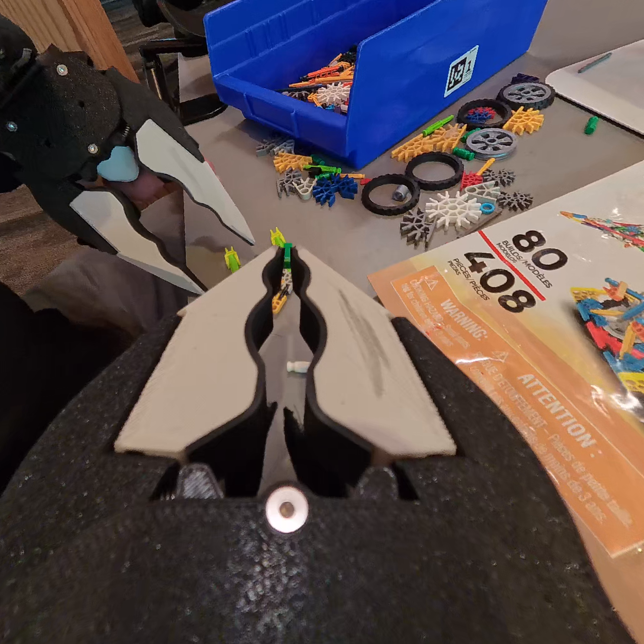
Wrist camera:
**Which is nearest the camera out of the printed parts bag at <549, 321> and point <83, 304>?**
the printed parts bag at <549, 321>

